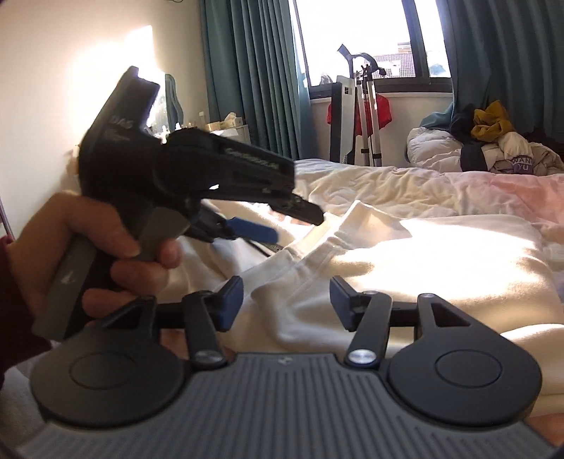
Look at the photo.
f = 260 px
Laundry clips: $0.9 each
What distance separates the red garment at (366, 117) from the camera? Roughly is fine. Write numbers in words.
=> One hundred thirty-one centimetres
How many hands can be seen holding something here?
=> There is one hand, on the left side.
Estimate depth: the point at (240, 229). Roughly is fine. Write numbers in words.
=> Twenty-five centimetres
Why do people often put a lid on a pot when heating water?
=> A lid keeps heat in, so the water boils faster.
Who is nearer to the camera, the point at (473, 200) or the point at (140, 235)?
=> The point at (140, 235)
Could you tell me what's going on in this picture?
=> A hand holds a black handheld device on the left, with black gripper jaws in the foreground and rumpled pale fabric spread out in a bright room with curtains.
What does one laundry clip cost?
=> One laundry clip costs $0.9.
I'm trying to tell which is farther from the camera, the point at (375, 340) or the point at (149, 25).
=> The point at (149, 25)
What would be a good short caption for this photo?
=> Black gripper beside rumpled pale fabric
